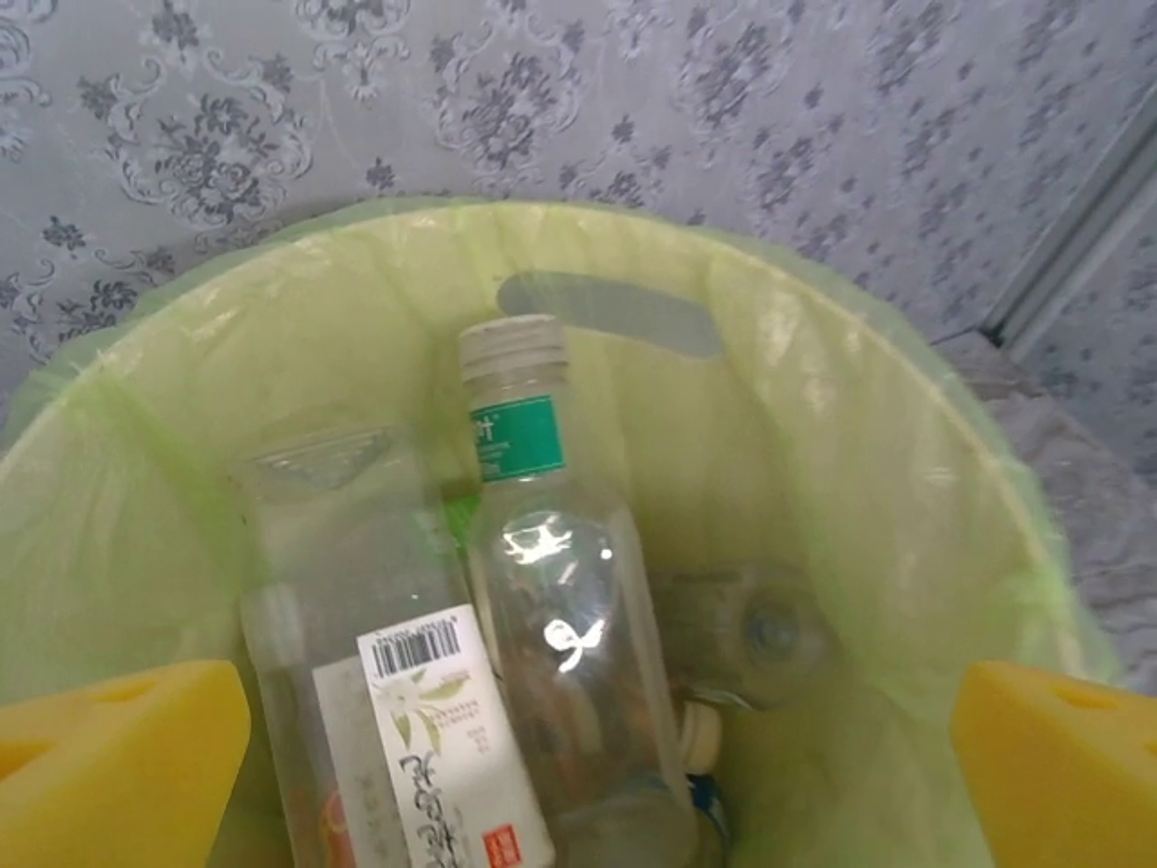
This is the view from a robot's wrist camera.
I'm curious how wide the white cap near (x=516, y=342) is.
1.8 cm.
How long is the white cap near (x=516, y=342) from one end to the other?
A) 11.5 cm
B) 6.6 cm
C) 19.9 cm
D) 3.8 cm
D
